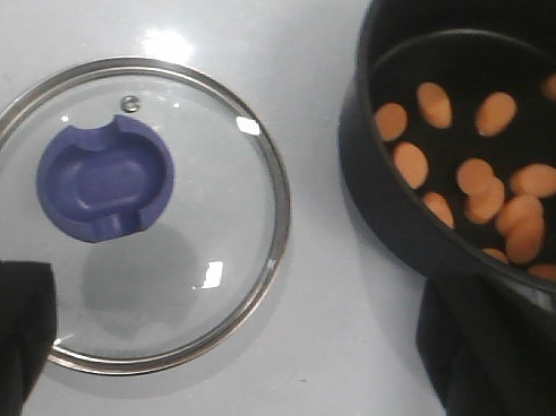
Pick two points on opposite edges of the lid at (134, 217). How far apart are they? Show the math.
Real span ≈ 17.5 cm
Opposite edges: (20, 97), (237, 325)
Apparent span = sqrt((237 - 20)^2 + (325 - 97)^2) = 315 px
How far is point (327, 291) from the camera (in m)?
0.291
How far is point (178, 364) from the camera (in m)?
0.271
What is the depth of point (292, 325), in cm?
28.6
